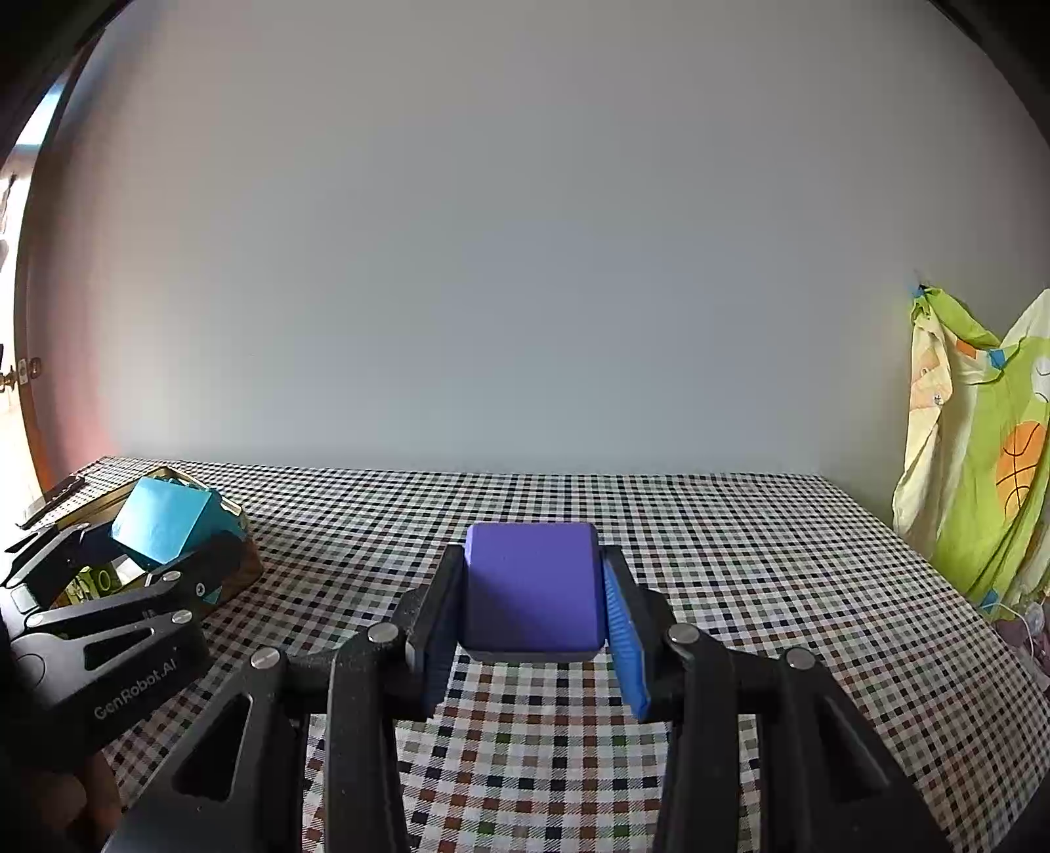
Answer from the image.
- Check whether the width of the purple block is under 2 centimeters.
- No
- For the log: distance between the purple block near (533, 579) and the checked cloth near (533, 756)? (in centimeters)
- Approximately 10.0 centimeters
- The purple block — depth? (in centimeters)
- Approximately 10.1 centimeters
